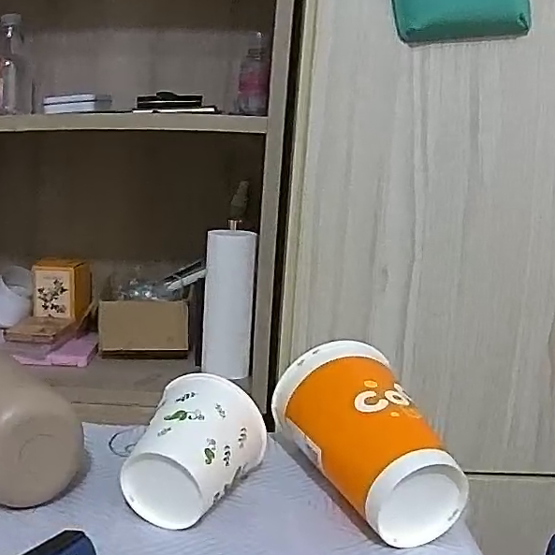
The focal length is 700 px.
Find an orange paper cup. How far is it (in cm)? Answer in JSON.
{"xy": [339, 402], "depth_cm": 42.3}
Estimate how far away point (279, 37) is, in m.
0.66
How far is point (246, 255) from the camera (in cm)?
78.7
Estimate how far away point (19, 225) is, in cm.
96.3
